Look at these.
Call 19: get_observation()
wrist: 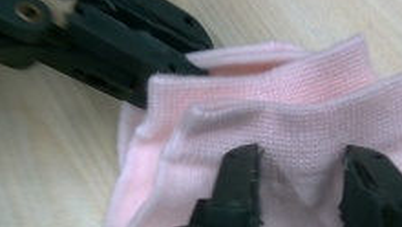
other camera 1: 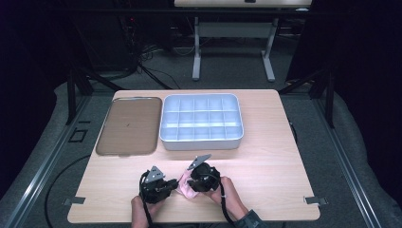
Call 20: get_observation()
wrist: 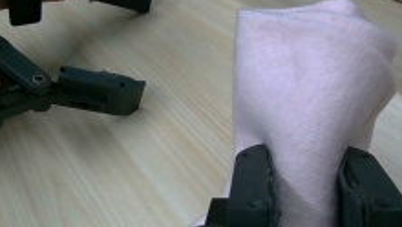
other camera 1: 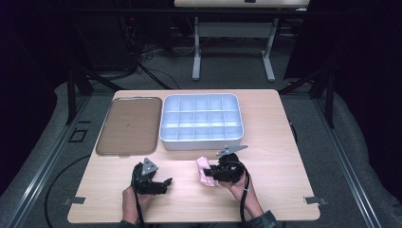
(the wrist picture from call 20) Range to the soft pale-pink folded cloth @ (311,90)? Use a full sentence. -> From the lens, the soft pale-pink folded cloth @ (311,90) is about 89 mm away.
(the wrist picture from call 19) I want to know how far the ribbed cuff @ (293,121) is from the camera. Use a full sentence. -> From the lens, the ribbed cuff @ (293,121) is about 90 mm away.
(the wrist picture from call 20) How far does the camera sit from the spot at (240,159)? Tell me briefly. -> The camera depth at the spot at (240,159) is 92 mm.
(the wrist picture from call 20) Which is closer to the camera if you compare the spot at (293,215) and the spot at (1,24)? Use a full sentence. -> Checking the spot at (293,215) against the spot at (1,24), the one with less depth is the spot at (293,215).
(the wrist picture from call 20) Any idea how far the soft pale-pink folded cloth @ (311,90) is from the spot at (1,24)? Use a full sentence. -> The distance separating the soft pale-pink folded cloth @ (311,90) and the spot at (1,24) is roughly 318 mm.
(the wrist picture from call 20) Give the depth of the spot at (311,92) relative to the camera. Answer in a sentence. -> The camera's distance to the spot at (311,92) comes out to 89 mm.
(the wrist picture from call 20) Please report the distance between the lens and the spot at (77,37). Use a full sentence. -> From where the picture was taken, the spot at (77,37) is about 292 mm away.
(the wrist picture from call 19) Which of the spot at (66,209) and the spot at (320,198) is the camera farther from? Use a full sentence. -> Of the spot at (66,209) and the spot at (320,198), the more remote from the camera is the spot at (66,209).
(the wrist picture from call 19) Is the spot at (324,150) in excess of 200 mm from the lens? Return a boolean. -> false
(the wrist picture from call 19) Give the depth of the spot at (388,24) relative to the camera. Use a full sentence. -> The estimated depth of the spot at (388,24) from the camera is 138 mm.
